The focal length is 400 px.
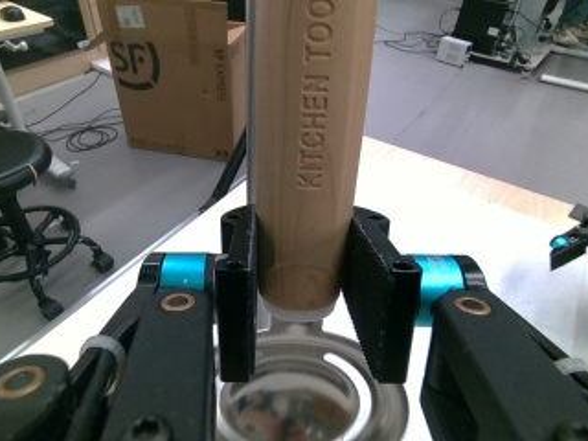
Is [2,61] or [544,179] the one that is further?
[2,61]

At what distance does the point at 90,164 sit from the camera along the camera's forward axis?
168.0 centimetres

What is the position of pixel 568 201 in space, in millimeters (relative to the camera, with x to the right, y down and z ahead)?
(1153, -81, 1766)

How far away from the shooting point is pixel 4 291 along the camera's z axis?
1167 mm

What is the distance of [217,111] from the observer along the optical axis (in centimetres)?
161.2

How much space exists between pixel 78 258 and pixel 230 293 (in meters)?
1.419

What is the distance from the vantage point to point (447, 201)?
619 millimetres

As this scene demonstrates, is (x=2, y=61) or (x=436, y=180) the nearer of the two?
(x=436, y=180)

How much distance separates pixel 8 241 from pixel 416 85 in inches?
94.32

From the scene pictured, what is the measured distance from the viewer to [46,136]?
1822 mm

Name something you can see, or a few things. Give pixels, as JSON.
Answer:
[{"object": "handle", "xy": [315, 138]}]

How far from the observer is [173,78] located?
154.7cm

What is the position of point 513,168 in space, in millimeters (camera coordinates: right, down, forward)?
(1014, -243, 1928)

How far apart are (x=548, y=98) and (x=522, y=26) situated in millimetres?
686

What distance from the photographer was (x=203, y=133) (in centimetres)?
169.3

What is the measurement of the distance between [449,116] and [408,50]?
1.116m

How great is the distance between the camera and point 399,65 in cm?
287.3

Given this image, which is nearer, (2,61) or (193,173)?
(193,173)
